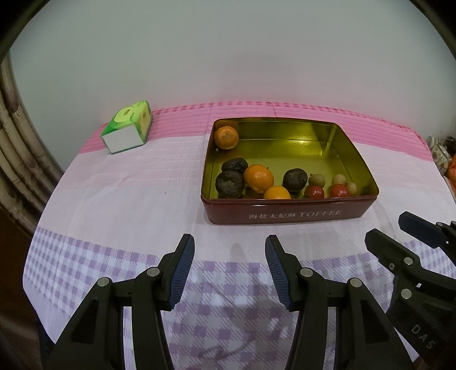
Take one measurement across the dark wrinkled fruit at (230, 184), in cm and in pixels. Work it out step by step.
Physical span ≈ 3.9 cm
Edges: (215, 184), (244, 184)
Span in pixels = 244 − 215 = 29 px
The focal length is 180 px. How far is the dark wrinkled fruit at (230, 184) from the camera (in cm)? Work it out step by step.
Distance from the camera = focal length × physical span ÷ span in pixels = 180 × 3.9 ÷ 29 = 24.2 cm
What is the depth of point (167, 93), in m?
0.42
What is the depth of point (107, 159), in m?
0.34
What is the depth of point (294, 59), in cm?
32.4
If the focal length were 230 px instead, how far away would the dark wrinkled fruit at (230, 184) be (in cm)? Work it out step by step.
Distance from the camera = focal length × physical span ÷ span in pixels = 230 × 3.9 ÷ 29 = 30.9 cm
